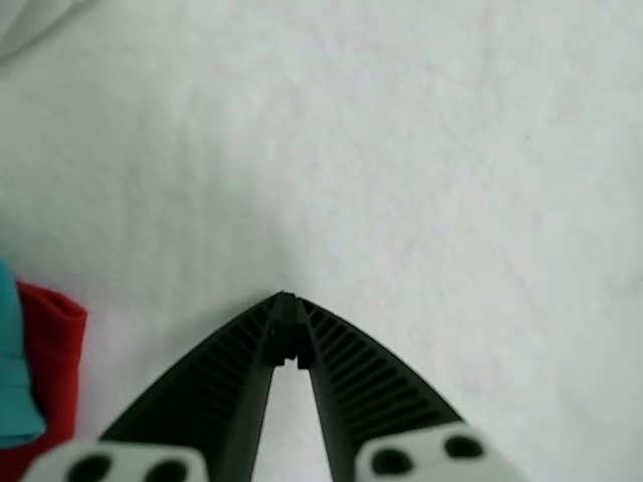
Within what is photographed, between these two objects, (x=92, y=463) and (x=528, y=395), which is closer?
(x=92, y=463)

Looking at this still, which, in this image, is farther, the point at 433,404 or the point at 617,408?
the point at 617,408

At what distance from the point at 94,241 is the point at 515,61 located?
145mm

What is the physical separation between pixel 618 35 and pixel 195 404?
6.18 inches

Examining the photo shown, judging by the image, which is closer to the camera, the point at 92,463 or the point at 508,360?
the point at 92,463

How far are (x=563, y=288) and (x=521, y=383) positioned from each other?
0.04 meters

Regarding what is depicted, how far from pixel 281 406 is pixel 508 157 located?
4.48 inches

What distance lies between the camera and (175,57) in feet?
0.46

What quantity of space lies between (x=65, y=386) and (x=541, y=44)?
185mm

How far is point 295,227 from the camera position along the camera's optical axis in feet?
0.49

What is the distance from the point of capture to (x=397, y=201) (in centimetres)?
14.7

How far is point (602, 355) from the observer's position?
155 mm

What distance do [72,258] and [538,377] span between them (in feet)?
0.53

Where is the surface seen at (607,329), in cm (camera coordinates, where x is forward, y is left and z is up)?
(15.4, -9.7, -3.0)

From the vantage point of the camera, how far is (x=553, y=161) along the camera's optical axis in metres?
0.15

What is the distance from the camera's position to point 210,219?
0.15 metres

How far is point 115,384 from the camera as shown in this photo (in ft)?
0.52

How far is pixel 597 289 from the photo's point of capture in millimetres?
152

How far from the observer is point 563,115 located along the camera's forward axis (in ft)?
0.47

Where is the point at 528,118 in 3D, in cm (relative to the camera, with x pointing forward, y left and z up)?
(14.3, -6.5, 3.8)

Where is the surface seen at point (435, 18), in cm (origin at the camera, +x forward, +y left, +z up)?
(13.7, -3.5, 6.7)
